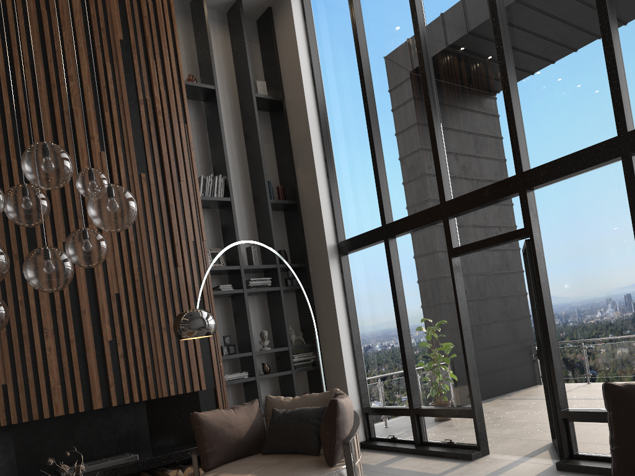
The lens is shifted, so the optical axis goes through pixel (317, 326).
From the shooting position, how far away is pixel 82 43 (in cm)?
541

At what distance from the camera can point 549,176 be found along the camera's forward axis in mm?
4442

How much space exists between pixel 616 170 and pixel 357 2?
3669 mm

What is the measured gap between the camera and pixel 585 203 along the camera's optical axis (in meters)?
4.34

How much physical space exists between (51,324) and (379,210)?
3.63 metres

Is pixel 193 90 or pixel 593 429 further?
pixel 193 90

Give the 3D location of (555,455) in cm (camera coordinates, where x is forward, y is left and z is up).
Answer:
(496, -218, -118)

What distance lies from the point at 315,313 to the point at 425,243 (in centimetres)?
183

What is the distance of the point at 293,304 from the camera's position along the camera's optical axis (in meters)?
7.17

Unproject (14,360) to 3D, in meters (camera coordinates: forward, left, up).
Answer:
(4.79, 2.67, -0.30)

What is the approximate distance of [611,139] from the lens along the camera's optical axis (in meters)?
4.03

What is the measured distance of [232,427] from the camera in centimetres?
474

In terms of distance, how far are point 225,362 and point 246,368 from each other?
262 mm

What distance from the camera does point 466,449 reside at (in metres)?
5.44

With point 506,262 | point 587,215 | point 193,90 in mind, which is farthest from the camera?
point 506,262

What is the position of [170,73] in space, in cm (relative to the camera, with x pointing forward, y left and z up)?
(596, 162, 278)

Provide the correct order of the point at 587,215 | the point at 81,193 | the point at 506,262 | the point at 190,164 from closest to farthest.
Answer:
the point at 81,193
the point at 587,215
the point at 190,164
the point at 506,262

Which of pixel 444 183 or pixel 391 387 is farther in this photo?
pixel 391 387

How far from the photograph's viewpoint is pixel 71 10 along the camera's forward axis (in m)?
5.42

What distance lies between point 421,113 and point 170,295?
10.5 feet

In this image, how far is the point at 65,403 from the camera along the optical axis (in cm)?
499

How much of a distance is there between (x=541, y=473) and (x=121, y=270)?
428 centimetres

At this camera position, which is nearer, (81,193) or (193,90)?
(81,193)
